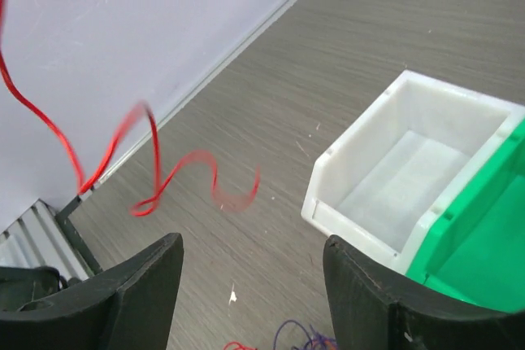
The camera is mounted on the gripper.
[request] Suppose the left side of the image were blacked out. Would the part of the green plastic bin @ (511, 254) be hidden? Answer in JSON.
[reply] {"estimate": "no"}
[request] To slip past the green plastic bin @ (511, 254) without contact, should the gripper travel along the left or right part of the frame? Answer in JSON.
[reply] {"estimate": "left"}
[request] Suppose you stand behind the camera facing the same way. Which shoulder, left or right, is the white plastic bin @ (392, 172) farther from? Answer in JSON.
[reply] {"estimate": "left"}
